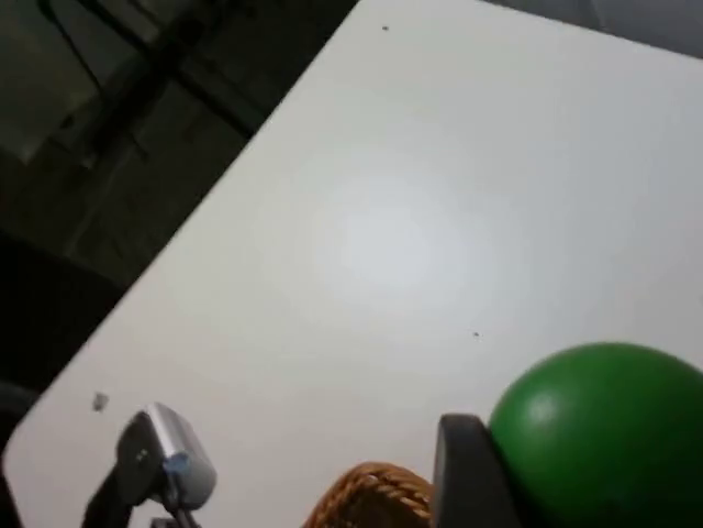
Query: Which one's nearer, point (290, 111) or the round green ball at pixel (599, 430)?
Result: round green ball at pixel (599, 430)
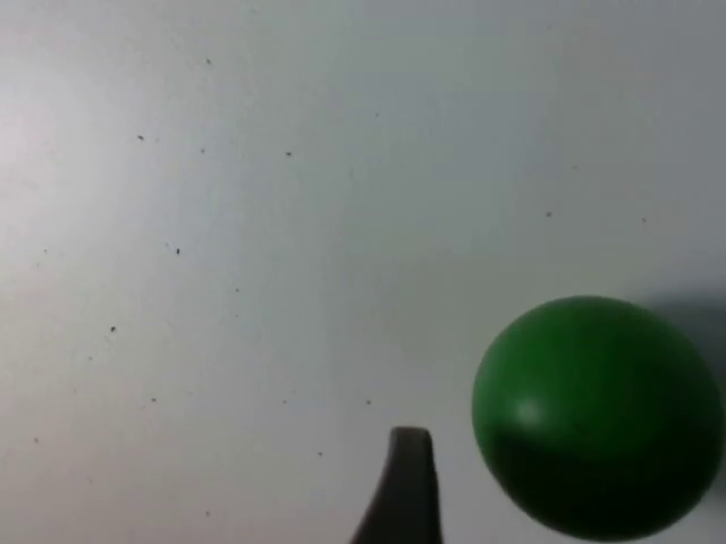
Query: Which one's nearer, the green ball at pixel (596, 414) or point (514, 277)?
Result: green ball at pixel (596, 414)
